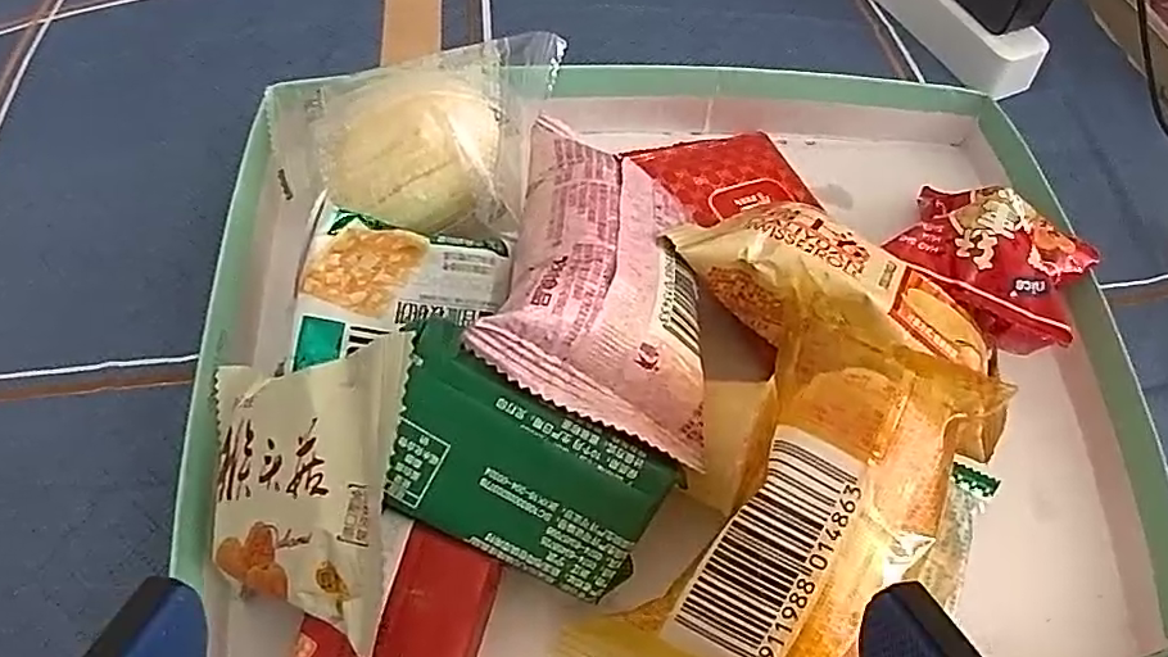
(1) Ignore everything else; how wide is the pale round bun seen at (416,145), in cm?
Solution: approx. 5cm
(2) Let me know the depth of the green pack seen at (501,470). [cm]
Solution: approx. 18cm
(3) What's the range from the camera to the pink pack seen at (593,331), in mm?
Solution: approx. 177mm
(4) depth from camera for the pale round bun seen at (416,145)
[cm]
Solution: approx. 23cm
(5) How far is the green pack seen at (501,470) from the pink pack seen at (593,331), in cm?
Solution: approx. 4cm
